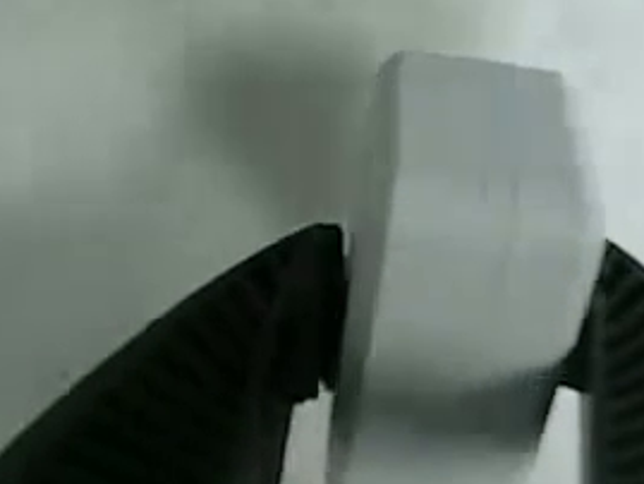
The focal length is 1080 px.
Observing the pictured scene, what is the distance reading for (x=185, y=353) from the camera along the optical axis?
111mm

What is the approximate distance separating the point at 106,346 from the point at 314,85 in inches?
2.12

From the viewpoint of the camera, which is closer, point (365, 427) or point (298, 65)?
point (365, 427)

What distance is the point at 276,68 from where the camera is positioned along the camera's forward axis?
0.15 meters

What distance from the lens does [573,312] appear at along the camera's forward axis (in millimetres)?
108

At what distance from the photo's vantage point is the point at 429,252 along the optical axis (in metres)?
0.11

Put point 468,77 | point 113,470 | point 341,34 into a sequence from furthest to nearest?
point 341,34 → point 468,77 → point 113,470

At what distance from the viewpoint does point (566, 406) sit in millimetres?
166

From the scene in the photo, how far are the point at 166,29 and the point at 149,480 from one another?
0.07 meters

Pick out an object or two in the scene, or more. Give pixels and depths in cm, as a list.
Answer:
- white block [463, 161]: 10.7 cm

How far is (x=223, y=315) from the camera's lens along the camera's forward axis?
0.12m

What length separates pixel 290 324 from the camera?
0.394ft

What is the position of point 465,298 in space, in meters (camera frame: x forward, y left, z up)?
(0.108, -0.014, -0.006)

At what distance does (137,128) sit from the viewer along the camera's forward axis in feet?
0.50

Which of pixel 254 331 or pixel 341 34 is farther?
pixel 341 34

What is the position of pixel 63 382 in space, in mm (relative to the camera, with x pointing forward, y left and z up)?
(175, 40, -21)

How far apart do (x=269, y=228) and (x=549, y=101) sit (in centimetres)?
5.4

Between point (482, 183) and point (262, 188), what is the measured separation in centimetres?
5.6
